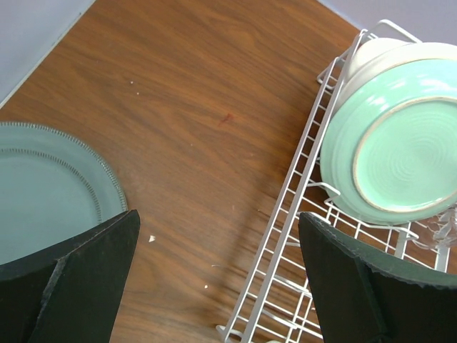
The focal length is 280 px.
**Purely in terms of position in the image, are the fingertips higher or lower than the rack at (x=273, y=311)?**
Higher

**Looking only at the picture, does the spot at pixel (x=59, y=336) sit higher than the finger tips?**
No

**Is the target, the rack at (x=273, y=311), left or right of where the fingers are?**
Right

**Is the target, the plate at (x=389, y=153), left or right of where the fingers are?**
Right

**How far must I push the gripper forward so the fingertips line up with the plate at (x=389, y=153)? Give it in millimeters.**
133 millimeters

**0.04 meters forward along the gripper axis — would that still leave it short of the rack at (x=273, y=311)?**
No

